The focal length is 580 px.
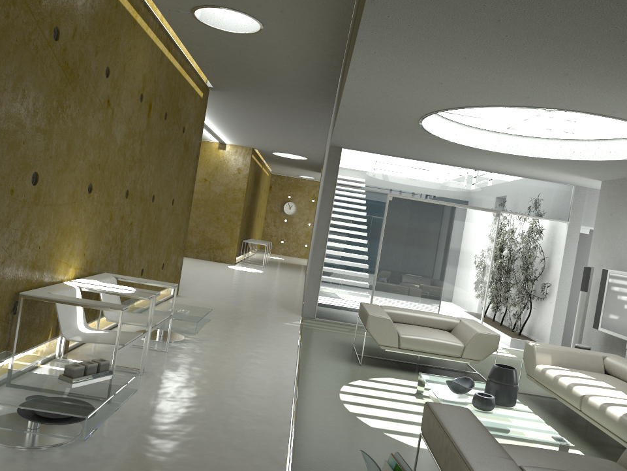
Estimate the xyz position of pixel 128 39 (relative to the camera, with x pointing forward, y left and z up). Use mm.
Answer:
(5338, 1701, 1797)

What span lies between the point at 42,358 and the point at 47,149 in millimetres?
1446

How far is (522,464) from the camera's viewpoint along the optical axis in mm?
2869

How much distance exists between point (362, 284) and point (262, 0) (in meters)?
5.03

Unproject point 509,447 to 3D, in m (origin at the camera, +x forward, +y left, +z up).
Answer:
(3.10, -1.06, -1.14)

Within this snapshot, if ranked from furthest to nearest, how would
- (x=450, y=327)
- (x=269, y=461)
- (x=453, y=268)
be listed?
(x=453, y=268) → (x=450, y=327) → (x=269, y=461)

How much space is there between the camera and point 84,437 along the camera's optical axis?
2.93 metres

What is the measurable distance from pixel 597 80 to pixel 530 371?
316 cm

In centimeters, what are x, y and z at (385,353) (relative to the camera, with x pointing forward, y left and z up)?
(718, -90, -147)

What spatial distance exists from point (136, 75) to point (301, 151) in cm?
968

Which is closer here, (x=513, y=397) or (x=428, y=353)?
(x=513, y=397)

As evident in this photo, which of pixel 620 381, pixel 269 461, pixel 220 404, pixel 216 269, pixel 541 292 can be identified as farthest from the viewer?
pixel 216 269

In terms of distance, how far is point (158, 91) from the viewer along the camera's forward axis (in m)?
6.53

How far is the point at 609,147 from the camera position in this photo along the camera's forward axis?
6572mm

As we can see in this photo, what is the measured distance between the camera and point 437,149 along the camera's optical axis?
7795mm

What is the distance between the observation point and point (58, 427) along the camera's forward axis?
3.04 m

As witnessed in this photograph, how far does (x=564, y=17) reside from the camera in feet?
9.82

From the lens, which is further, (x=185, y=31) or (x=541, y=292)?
(x=541, y=292)

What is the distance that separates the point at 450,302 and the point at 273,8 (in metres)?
5.50

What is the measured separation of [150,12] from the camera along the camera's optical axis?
5832 millimetres

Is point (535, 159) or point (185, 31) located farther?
point (535, 159)

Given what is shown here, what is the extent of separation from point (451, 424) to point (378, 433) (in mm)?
1527

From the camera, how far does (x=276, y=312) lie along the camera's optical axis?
29.7ft
